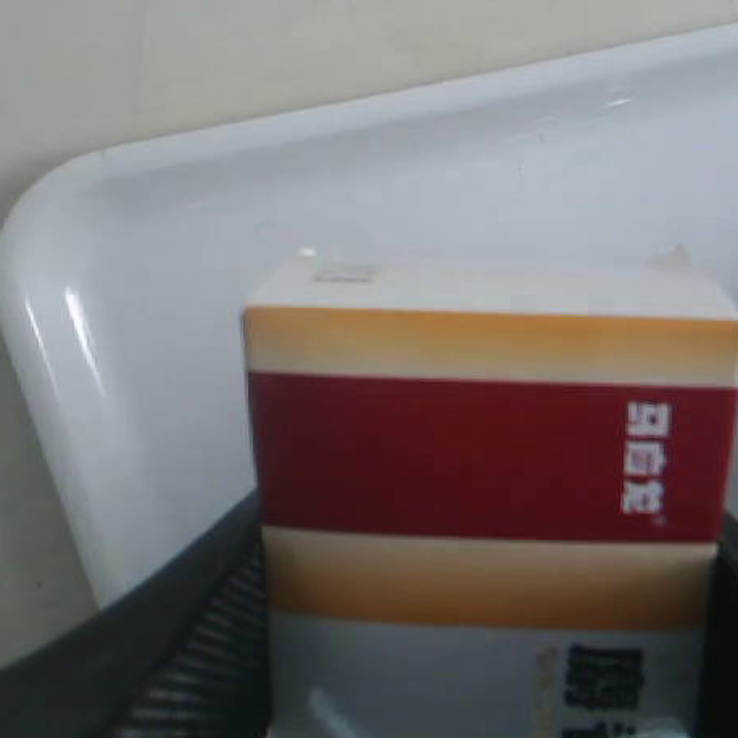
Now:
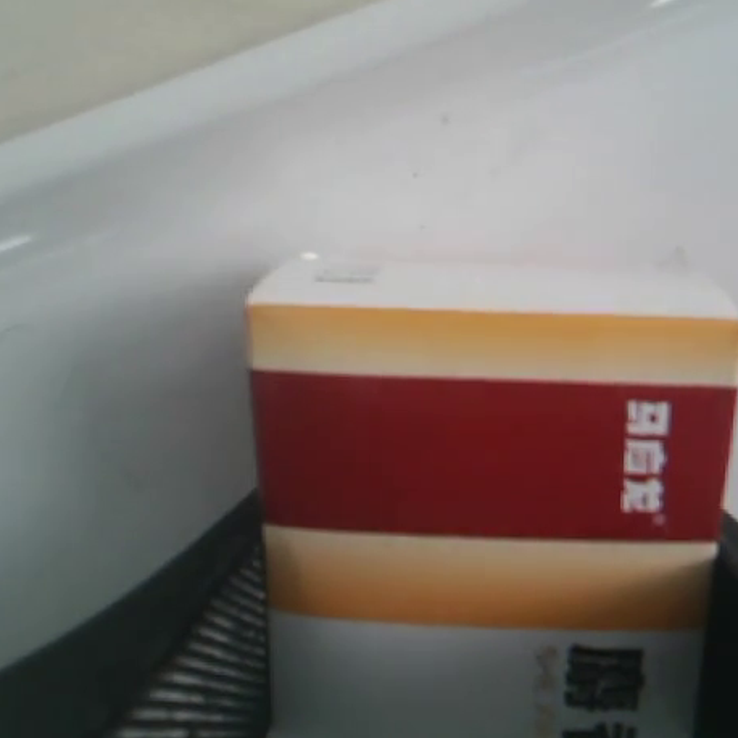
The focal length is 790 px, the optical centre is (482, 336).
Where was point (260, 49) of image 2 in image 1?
[446, 82]
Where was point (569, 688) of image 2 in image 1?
moved
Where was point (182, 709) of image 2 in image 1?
on the gripper
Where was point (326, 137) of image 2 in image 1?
[471, 139]
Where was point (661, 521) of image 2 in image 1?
moved
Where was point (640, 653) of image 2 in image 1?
moved
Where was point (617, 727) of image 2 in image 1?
moved
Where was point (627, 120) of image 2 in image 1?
[642, 156]
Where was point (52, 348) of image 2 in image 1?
[290, 240]
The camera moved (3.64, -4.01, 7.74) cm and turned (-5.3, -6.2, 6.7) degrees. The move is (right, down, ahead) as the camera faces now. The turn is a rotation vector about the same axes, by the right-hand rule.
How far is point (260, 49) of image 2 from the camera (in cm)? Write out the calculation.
Match in image 1: (446, 82)
Lens distortion: small
With the camera's turn undone = (446, 82) rotated by (5.3, 6.2, -6.7) degrees = (497, 0)
Shift in x = 497 - 260 = 237 px
Pixels from centre = 497 - 482 = 15 px
Depth = (focal length · move right - pixels from centre · move ahead) / shift = (790 · 3.64 - 15 · 7.74) / 237 = (2875.6 - 116.1) / 237 = 2759.5 / 237 = 11.6 cm
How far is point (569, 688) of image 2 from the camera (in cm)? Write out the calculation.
Match in image 1: it moved, so can't triangulate
Depth by eye ≈ 10.3 cm
